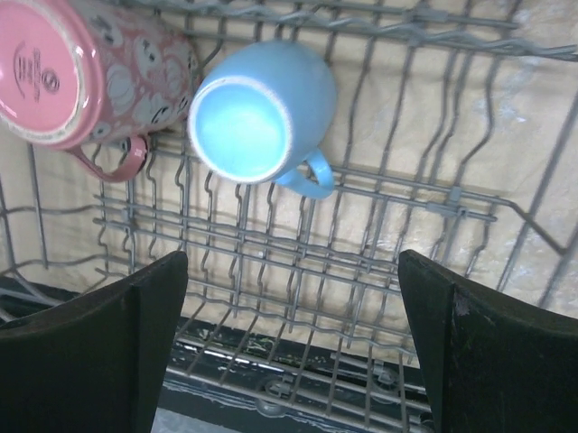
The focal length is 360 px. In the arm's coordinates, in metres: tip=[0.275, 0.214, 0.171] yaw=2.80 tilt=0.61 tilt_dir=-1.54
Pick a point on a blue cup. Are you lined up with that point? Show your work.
Blue cup: at (262, 113)
Where the gripper would land if it went straight down: (338, 184)
Gap right in the image ≈ -0.027 m
Gap up in the image ≈ 0.057 m
Image right, in the arm's axes = (cos(yaw), sin(yaw)) = (cos(2.80), sin(2.80)) = (-0.942, 0.335)
Image up, in the arm's axes = (-sin(yaw), cos(yaw)) = (-0.335, -0.942)
Move = gap right × image right + gap up × image up = -0.027 × (-0.942, 0.335) + 0.057 × (-0.335, -0.942) = (0.006, -0.063) m
Goal = tip + move = (0.275, 0.214) + (0.006, -0.063) = (0.281, 0.151) m
Length of the move = √(0.006² + (-0.063)²) = 0.063 m
Lined up (within 0.02 m)? 0.063 ≥ 0.02, so no
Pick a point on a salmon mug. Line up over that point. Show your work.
Salmon mug: at (95, 71)
Where the gripper would land if it went straight down: (338, 184)
Gap right in the image ≈ -0.117 m
Gap up in the image ≈ 0.079 m
Image right, in the arm's axes = (cos(yaw), sin(yaw)) = (cos(2.80), sin(2.80)) = (-0.942, 0.335)
Image up, in the arm's axes = (-sin(yaw), cos(yaw)) = (-0.335, -0.942)
Move = gap right × image right + gap up × image up = -0.117 × (-0.942, 0.335) + 0.079 × (-0.335, -0.942) = (0.084, -0.114) m
Goal = tip + move = (0.275, 0.214) + (0.084, -0.114) = (0.359, 0.100) m
Length of the move = √(0.084² + (-0.114)²) = 0.142 m
Lined up before the move (within 0.02 m)? 0.142 ≥ 0.02, so no
